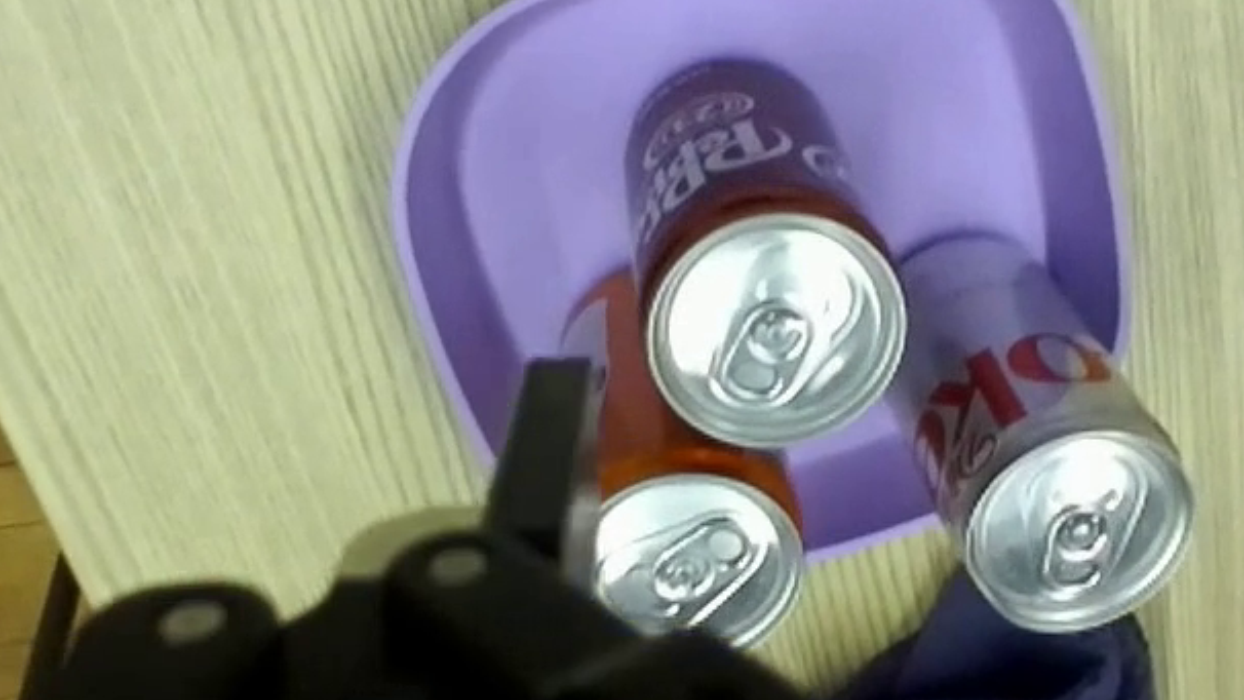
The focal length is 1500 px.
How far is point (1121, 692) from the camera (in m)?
0.464
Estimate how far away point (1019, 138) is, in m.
0.410
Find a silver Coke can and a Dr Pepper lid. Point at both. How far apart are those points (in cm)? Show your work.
Silver Coke can: pixel (1045, 456), depth ≈ 33.5 cm
Dr Pepper lid: pixel (772, 292), depth ≈ 30.6 cm
Difference across the image ≈ 7.2 cm
Depth difference = 33.5 - 30.6 = 2.9 cm
Straight-line distance = √(difference across the image² + depth difference²) = √(7.2² + 2.9²) = 7.8 cm
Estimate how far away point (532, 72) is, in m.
0.393
